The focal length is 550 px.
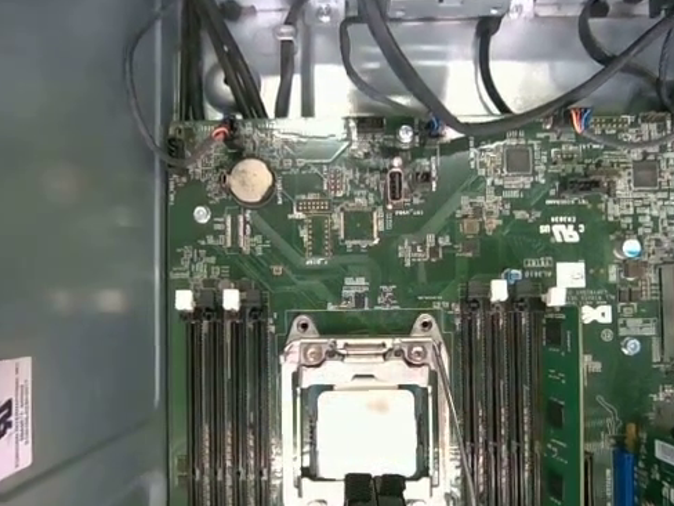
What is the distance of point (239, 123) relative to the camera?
25.9 cm

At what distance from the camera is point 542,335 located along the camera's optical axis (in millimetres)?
237

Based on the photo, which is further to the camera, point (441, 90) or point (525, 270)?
point (441, 90)

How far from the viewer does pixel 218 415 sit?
24.5 centimetres

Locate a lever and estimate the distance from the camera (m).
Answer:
(460, 438), 0.240 m

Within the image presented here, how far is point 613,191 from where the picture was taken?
0.816 ft

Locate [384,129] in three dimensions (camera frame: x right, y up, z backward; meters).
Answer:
(0.022, 0.057, -0.256)

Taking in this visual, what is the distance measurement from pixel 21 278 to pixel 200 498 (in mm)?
142

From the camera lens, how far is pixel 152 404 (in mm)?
236

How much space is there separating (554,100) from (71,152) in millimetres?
198

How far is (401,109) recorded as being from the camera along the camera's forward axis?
0.883 ft

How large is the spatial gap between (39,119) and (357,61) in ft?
0.524

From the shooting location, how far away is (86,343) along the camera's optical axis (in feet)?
0.598

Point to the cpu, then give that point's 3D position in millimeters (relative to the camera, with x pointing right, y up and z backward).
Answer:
[365, 429], at (12, -77, -236)

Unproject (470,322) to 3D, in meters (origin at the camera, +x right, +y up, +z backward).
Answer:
(0.060, -0.031, -0.244)

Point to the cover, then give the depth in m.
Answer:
[361,353], 0.242 m

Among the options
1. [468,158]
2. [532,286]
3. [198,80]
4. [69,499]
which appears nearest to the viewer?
[69,499]

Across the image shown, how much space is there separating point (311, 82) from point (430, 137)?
0.219ft

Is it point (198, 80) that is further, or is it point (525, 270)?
point (198, 80)

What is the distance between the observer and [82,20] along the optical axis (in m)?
0.188
